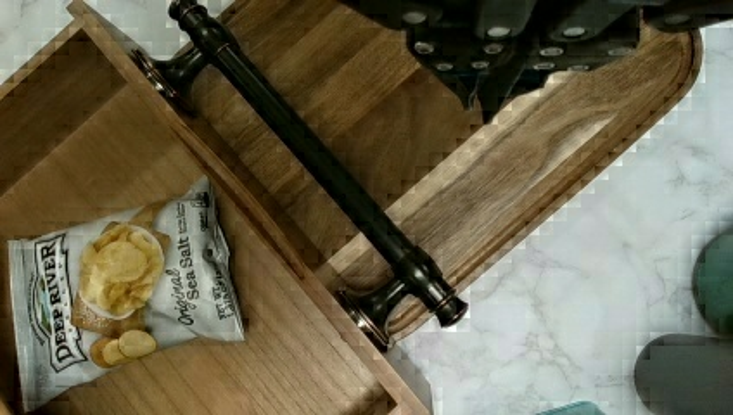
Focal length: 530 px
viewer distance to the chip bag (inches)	15.3
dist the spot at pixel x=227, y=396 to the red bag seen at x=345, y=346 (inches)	Can't see any red bag.
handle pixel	x=315, y=170
